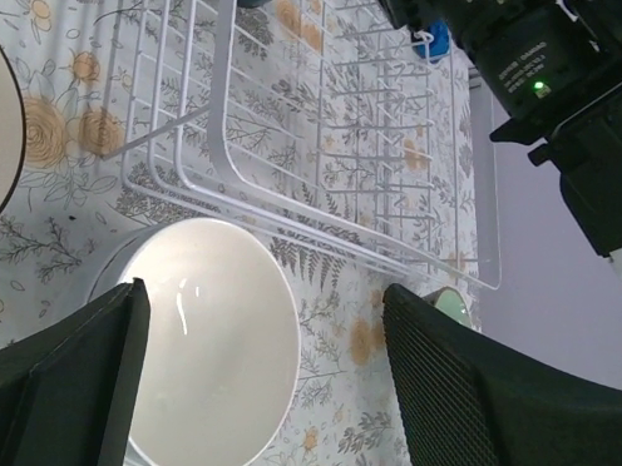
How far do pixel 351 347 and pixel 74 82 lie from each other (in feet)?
1.140

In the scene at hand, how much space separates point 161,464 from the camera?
223 mm

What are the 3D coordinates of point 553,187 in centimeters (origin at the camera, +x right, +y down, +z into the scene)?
(38.6, -7.4, 89.0)

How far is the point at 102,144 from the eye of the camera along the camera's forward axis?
311 mm

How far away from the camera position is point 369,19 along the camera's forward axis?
2.077 feet

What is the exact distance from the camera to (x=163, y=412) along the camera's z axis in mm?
264

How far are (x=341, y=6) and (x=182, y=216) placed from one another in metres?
0.344

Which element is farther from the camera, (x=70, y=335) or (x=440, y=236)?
(x=440, y=236)

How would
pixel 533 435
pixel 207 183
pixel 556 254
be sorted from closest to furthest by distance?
pixel 533 435 < pixel 207 183 < pixel 556 254

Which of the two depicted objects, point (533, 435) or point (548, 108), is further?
point (548, 108)

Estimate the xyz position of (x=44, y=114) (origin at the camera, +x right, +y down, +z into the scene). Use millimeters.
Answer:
(-146, -65, 282)

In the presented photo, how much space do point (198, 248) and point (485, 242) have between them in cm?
74.3

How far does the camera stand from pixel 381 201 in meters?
0.613

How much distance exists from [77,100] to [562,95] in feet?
0.876

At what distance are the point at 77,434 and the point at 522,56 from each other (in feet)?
0.942

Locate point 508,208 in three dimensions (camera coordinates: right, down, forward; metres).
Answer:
(0.326, -0.041, 0.922)

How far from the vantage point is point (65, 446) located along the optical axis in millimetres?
88

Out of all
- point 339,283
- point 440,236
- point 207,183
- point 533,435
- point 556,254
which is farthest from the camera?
point 556,254

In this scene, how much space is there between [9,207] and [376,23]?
0.511 metres

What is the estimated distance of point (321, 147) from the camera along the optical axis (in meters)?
0.515

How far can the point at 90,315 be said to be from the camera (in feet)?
0.362

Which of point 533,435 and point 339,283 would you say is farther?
point 339,283

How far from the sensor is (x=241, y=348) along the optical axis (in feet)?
0.980
